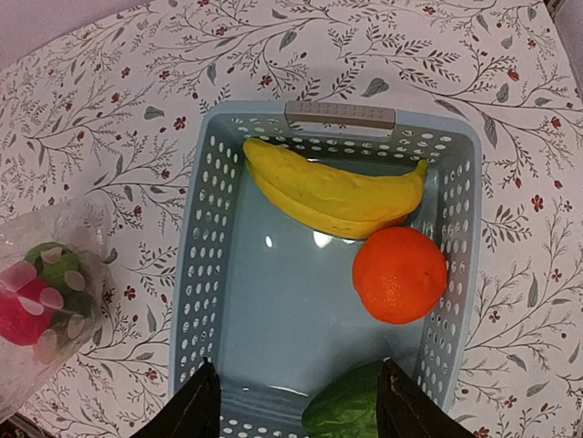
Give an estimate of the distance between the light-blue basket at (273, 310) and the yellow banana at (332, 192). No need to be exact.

approx. 13cm

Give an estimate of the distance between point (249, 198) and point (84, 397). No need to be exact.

approx. 36cm

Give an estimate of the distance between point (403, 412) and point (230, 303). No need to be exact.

approx. 24cm

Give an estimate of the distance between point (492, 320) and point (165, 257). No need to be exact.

approx. 34cm

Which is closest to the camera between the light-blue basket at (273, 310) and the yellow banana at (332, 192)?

the yellow banana

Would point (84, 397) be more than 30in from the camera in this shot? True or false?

false

